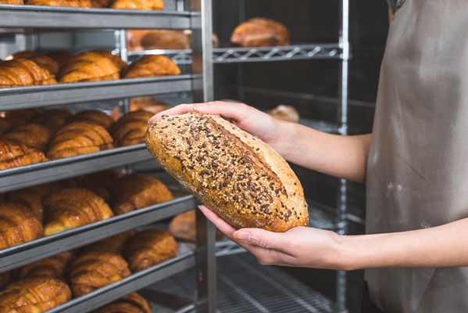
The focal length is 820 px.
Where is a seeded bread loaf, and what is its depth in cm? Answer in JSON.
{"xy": [229, 171], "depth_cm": 124.8}
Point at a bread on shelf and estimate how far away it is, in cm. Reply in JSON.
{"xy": [73, 210], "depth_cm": 143.2}
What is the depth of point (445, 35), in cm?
126.8
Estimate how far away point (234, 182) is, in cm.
124.4
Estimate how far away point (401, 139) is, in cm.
135.0
